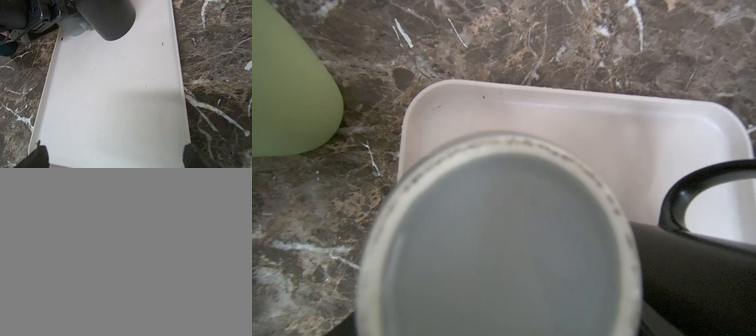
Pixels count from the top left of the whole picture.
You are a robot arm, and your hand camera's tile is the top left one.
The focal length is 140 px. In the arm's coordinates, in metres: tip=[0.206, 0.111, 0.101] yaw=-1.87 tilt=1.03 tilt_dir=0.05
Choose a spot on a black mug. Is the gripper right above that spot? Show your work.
Black mug: at (105, 0)
Going straight down, the gripper lands at: (154, 149)
Offset right in the picture ≈ -0.025 m
Offset up in the picture ≈ 0.177 m
Picture right, in the arm's axes = (cos(yaw), sin(yaw)) = (cos(-1.87), sin(-1.87)) = (-0.295, -0.956)
Picture up, in the arm's axes = (-sin(yaw), cos(yaw)) = (0.956, -0.295)
Move = offset right * picture right + offset up * picture up = -0.025 * (-0.295, -0.956) + 0.177 * (0.956, -0.295) = (0.177, -0.028) m
Goal = tip + move = (0.206, 0.111) + (0.177, -0.028) = (0.383, 0.083) m
Length of the move = sqrt(0.177^2 + (-0.028)^2) = 0.179 m
Lined up (within 0.02 m)? 0.179 >= 0.02, so no
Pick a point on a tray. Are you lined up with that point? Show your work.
Tray: at (112, 89)
Going straight down, the gripper lands at: (154, 149)
Offset right in the picture ≈ -0.058 m
Offset up in the picture ≈ 0.082 m
Picture right, in the arm's axes = (cos(yaw), sin(yaw)) = (cos(-1.87), sin(-1.87)) = (-0.295, -0.956)
Picture up, in the arm's axes = (-sin(yaw), cos(yaw)) = (0.956, -0.295)
Move = offset right * picture right + offset up * picture up = -0.058 * (-0.295, -0.956) + 0.082 * (0.956, -0.295) = (0.096, 0.031) m
Goal = tip + move = (0.206, 0.111) + (0.096, 0.031) = (0.302, 0.142) m
Length of the move = sqrt(0.096^2 + 0.031^2) = 0.101 m
Lined up (within 0.02 m)? 0.101 >= 0.02, so no
